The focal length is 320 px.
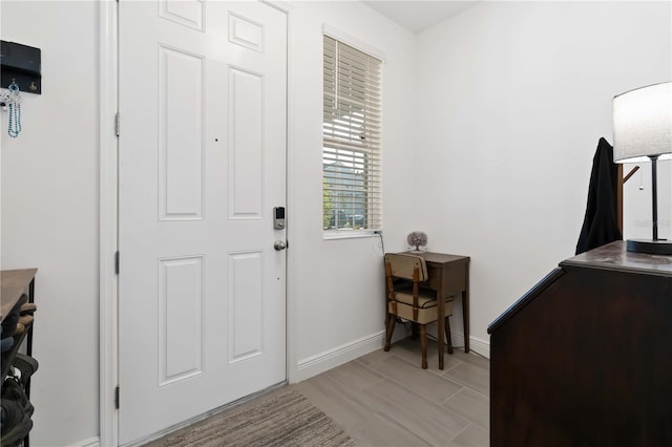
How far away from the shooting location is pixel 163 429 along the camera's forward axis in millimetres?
1621

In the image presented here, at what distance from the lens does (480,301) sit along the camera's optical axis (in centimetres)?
255

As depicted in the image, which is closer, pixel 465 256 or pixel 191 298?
pixel 191 298

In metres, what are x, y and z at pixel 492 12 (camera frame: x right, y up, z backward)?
(1.21, 1.63, -2.43)

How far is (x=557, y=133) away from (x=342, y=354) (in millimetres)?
2173

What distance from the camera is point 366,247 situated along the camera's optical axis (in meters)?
2.58

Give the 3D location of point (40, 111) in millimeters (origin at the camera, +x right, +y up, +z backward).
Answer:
(-1230, 465, -1312)

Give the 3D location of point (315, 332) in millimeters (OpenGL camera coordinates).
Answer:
(-146, -774, -2246)

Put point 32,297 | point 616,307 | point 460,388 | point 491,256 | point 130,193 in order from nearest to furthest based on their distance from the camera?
point 616,307 → point 32,297 → point 130,193 → point 460,388 → point 491,256

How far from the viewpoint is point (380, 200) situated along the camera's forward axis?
2.65 meters

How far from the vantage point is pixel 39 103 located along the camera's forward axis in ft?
4.30

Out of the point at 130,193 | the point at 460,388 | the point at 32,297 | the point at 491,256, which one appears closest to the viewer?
the point at 32,297

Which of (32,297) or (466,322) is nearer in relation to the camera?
(32,297)

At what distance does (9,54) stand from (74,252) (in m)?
0.81

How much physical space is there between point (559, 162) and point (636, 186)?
0.43 metres

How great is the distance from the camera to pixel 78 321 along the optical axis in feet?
4.63

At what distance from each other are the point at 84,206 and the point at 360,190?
1778mm

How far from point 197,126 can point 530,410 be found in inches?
72.7

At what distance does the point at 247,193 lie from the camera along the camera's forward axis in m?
1.91

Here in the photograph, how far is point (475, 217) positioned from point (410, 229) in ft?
1.85

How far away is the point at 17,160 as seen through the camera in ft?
4.17

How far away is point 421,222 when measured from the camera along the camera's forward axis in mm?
2932

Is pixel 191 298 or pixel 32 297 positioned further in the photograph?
pixel 191 298
